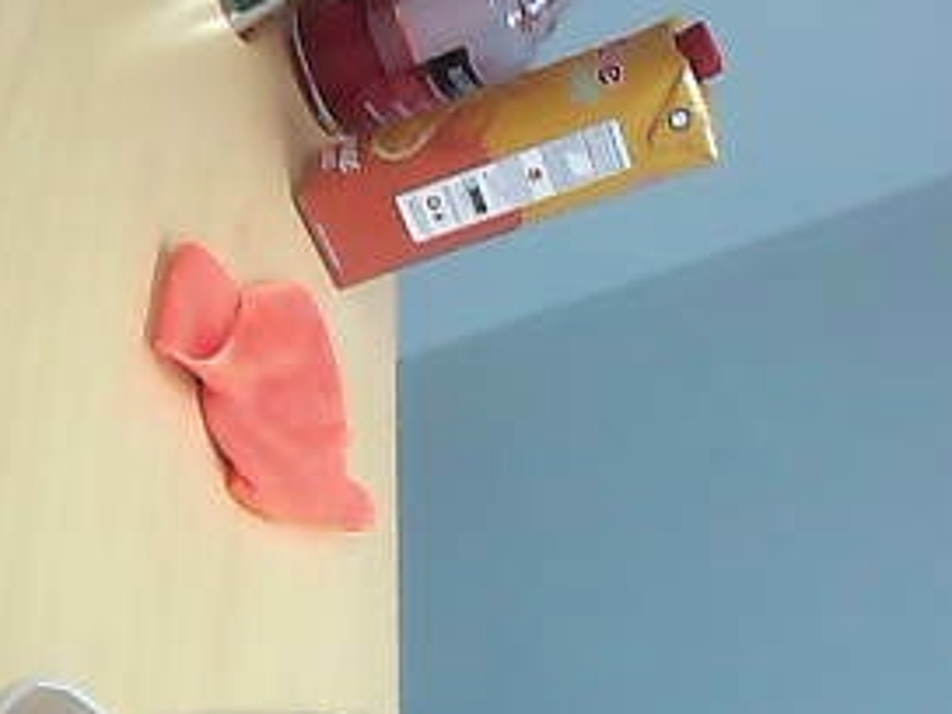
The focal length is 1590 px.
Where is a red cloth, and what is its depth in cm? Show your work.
Location: (253, 344)
Edge pixels: (191, 244), (344, 527)
Size in pixels = √((344 − 191)² + (527 − 244)²) = 322 px
Physical size ≈ 16.3 cm
Depth = focal length × physical size / size in pixels = 1590 × 16.3 / 322 = 80.5 cm
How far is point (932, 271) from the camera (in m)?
2.298
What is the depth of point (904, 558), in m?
2.015
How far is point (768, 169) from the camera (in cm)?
238.1
